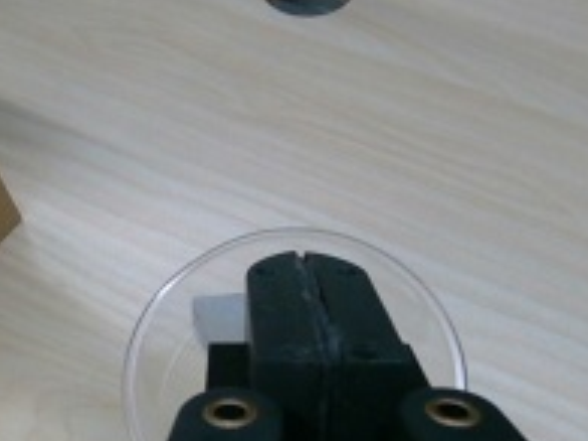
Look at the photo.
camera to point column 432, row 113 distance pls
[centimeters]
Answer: 31.5
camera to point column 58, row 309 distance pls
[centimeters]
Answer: 24.8
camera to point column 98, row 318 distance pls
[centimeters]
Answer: 24.6
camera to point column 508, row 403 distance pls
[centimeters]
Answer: 22.7
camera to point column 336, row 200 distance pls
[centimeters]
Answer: 28.3
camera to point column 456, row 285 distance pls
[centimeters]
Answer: 25.8
